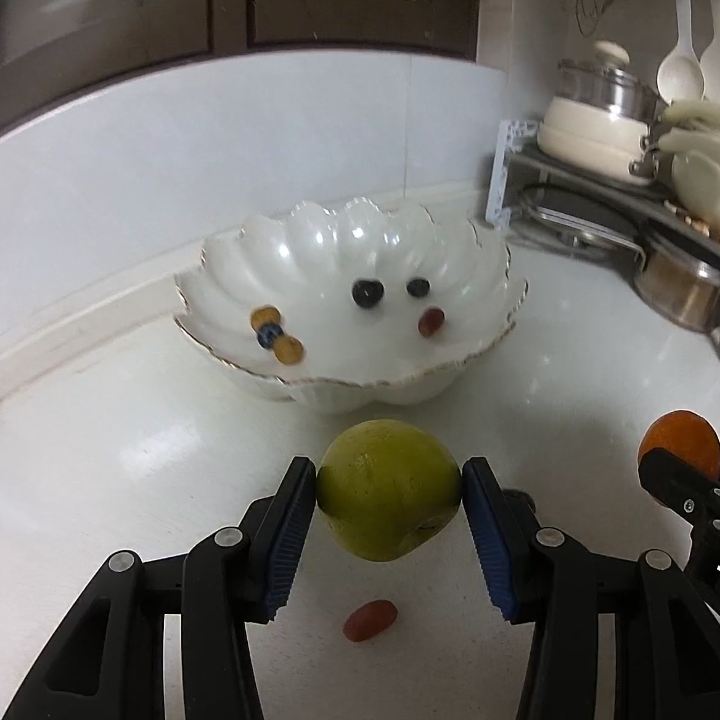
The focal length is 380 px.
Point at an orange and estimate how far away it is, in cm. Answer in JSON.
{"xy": [682, 433], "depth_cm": 12.6}
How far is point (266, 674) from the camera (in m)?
0.142
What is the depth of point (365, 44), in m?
0.354
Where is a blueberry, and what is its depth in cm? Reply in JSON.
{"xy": [367, 290], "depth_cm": 33.7}
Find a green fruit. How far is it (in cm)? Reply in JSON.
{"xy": [387, 479], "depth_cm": 10.5}
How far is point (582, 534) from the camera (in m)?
0.203
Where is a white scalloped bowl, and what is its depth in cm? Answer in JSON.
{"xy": [298, 262], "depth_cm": 38.2}
